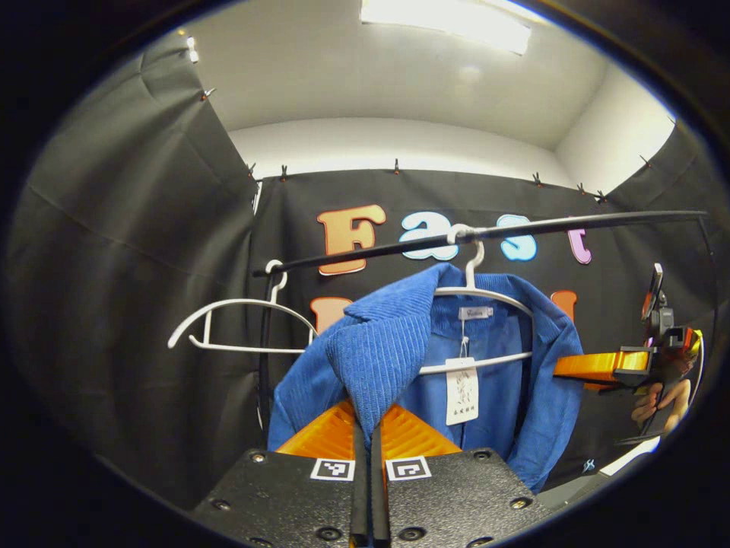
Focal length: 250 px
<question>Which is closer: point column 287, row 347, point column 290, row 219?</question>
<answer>Going with point column 287, row 347.</answer>
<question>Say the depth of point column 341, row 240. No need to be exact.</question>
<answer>Looks like 38 inches.</answer>
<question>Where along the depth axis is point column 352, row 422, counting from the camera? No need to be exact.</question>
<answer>Somewhere near 4 inches.</answer>
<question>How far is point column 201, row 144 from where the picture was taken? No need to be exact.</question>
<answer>Maybe 22 inches.</answer>
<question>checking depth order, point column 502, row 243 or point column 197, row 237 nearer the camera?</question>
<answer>Point column 197, row 237 is nearer.</answer>
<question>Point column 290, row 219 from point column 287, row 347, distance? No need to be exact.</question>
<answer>Just about 25 inches.</answer>
